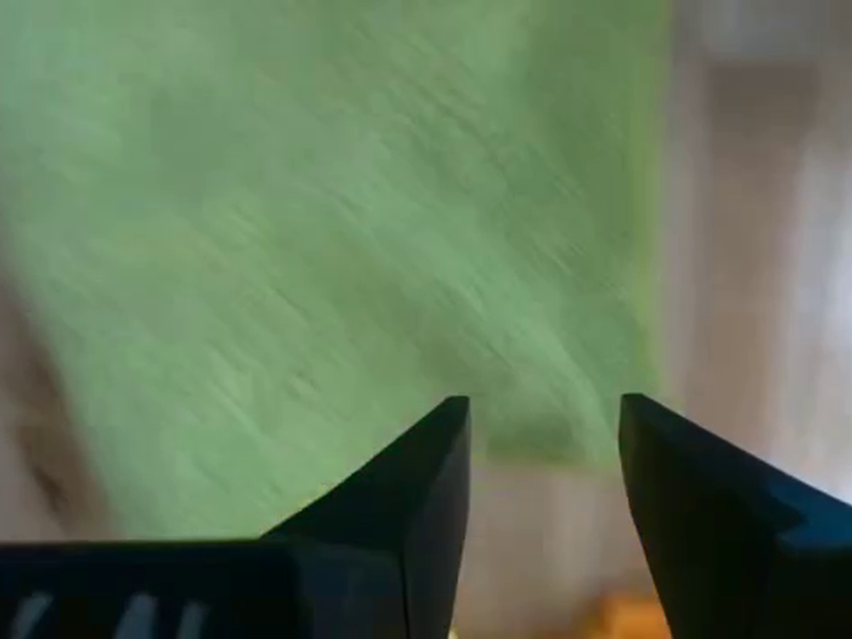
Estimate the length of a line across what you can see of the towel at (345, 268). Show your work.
True span ≈ 16.4 cm
Edges: (15, 268), (646, 268)
Apparent span = 646 - 15 = 631 px
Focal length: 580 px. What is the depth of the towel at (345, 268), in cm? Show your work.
Distance = focal length * true span / apparent span = 580 * 16.4 / 631 = 15.1 cm
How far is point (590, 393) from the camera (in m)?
0.18
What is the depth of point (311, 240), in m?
0.15
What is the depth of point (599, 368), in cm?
17.8
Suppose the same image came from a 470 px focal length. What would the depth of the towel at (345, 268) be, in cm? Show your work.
Distance = focal length * true span / apparent span = 470 * 16.4 / 631 = 12.2 cm
